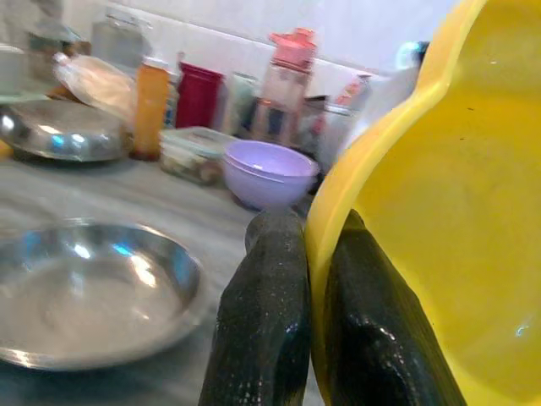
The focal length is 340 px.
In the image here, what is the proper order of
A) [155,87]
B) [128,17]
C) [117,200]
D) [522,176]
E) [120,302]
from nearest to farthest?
[522,176]
[120,302]
[117,200]
[155,87]
[128,17]

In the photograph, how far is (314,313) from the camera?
0.225ft

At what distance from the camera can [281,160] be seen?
55.4cm

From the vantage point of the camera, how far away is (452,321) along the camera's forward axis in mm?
134

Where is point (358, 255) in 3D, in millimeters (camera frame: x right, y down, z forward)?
(16, 11, 64)

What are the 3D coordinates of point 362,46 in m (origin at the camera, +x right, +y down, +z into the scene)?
(0.182, -0.303, 0.688)

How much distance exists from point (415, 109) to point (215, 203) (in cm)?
43.4

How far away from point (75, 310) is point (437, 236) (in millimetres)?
239

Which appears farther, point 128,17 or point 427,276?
point 128,17

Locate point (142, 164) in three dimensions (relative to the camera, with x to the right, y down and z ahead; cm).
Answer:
(-20.9, -5.3, 55.4)

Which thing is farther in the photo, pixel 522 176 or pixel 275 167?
pixel 275 167

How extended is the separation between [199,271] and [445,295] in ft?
0.600

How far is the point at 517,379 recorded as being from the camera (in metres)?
0.130

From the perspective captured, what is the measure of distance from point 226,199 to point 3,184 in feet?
0.881

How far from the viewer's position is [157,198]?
1.483 feet

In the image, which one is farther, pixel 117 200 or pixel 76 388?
pixel 117 200

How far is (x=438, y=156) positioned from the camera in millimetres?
124

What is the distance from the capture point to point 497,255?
134 mm

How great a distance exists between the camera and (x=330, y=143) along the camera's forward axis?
667 mm

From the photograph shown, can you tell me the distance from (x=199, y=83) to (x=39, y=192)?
0.437 metres

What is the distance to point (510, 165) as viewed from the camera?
0.419 ft

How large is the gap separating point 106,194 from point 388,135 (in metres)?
0.423

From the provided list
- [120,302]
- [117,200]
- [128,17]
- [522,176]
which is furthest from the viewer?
[128,17]
